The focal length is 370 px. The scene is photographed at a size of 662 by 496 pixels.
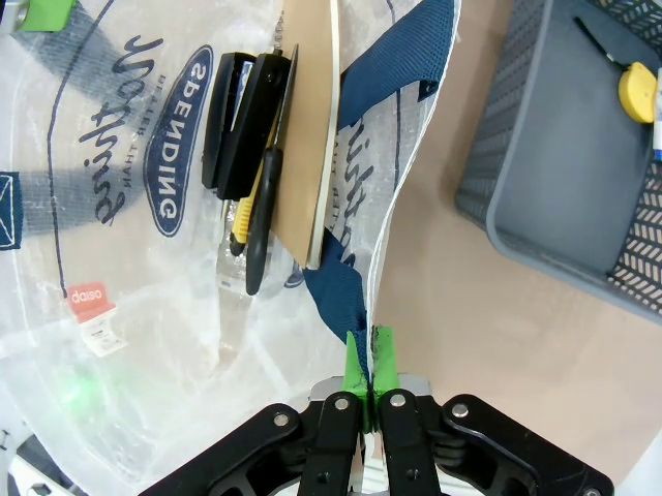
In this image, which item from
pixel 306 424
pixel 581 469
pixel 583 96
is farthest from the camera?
pixel 583 96

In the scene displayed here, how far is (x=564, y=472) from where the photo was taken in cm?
6.5

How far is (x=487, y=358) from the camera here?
375mm

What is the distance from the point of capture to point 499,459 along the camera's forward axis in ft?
0.254

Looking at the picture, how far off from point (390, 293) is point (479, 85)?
224 mm

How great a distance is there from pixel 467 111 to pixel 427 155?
0.061 meters

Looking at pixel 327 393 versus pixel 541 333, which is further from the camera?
pixel 541 333

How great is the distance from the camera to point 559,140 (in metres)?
0.313

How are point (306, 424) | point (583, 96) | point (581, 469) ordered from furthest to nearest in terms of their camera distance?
point (583, 96), point (306, 424), point (581, 469)

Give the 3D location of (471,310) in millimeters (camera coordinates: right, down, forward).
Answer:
(143, 57, 364)

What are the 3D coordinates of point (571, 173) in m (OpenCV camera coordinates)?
(0.241, -0.083, 0.317)

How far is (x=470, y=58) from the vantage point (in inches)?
12.22

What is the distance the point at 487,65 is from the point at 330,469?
368 millimetres

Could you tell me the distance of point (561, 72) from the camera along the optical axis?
296 mm

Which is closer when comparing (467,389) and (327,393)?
(327,393)

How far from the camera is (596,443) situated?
1.319 feet

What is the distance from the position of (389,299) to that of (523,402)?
0.221 meters

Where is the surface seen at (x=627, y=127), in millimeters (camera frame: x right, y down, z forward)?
(319, -138, 297)

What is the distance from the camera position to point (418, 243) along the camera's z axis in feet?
1.152

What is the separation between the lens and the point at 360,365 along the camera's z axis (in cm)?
12.1

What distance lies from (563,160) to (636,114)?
0.363 ft

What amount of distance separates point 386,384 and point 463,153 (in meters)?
0.283

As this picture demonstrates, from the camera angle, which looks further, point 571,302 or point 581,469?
point 571,302
